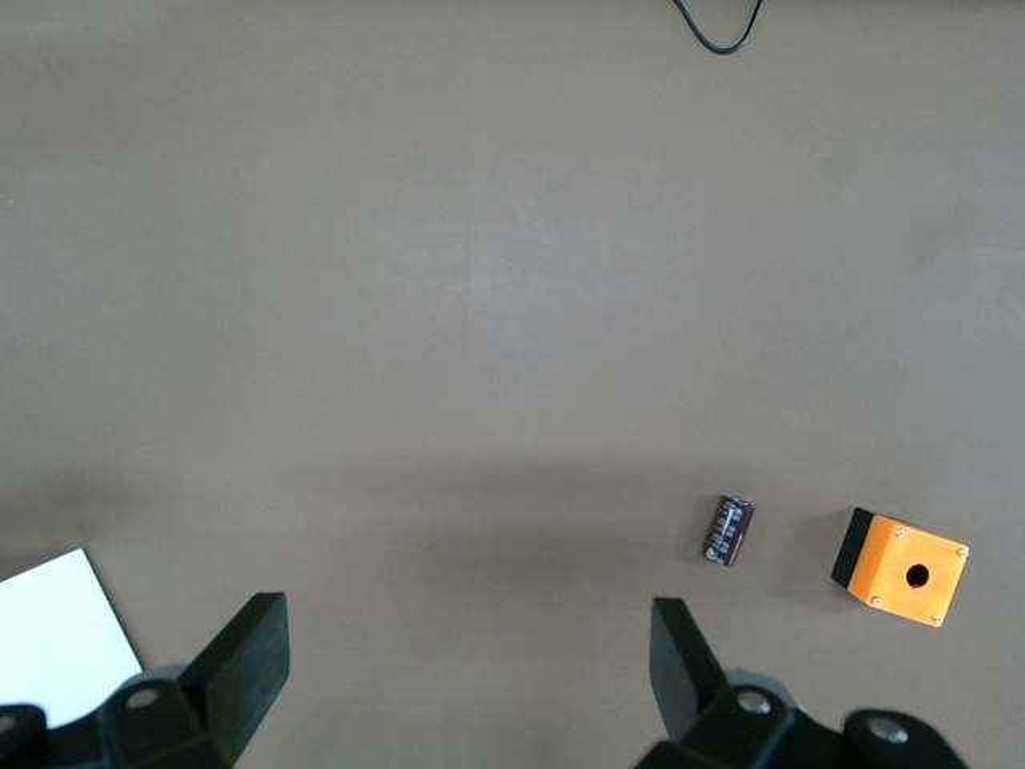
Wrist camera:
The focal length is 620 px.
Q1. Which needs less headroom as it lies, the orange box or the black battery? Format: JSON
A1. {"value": "black battery"}

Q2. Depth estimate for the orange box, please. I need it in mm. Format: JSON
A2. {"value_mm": 549}

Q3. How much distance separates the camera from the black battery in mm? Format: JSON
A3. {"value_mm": 581}

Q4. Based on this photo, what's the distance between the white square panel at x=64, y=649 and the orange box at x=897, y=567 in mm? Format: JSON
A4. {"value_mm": 745}

